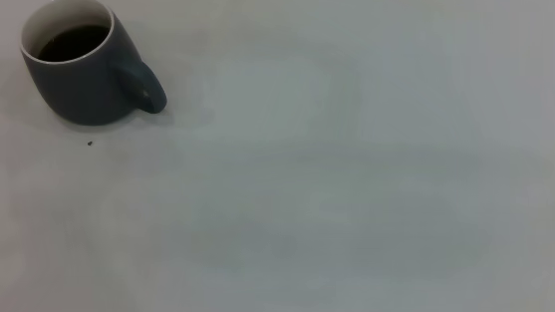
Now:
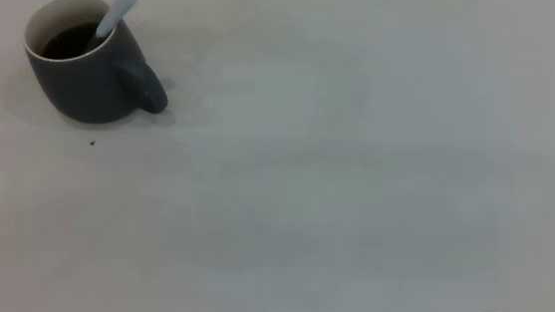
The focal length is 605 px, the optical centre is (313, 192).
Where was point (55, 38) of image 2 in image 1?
[52, 40]
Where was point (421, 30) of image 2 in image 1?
[419, 30]
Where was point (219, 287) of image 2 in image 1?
[217, 288]
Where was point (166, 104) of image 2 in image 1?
[165, 104]
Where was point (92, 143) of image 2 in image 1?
[89, 143]
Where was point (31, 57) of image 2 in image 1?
[27, 59]
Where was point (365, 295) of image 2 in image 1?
[363, 296]
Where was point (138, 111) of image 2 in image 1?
[137, 111]
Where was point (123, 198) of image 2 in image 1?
[120, 200]
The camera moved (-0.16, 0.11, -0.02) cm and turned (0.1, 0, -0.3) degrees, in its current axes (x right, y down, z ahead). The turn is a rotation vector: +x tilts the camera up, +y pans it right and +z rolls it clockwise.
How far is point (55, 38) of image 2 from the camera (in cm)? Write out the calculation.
In image 1: (52, 40)
Lens distortion: small
With the camera's turn undone = (52, 40) rotated by (-0.1, 0, 0.3) degrees = (53, 40)
Disparity in x = 53 − 55 = -2 px, too small to triangulate
Depth ≈ 55.7 cm
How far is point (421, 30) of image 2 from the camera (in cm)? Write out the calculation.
In image 1: (419, 30)
Lens distortion: small
With the camera's turn undone = (419, 30) rotated by (-0.1, 0, 0.3) degrees = (420, 32)
Disparity in y = 32 − 30 = 2 px, too small to triangulate
Depth ≈ 63.4 cm
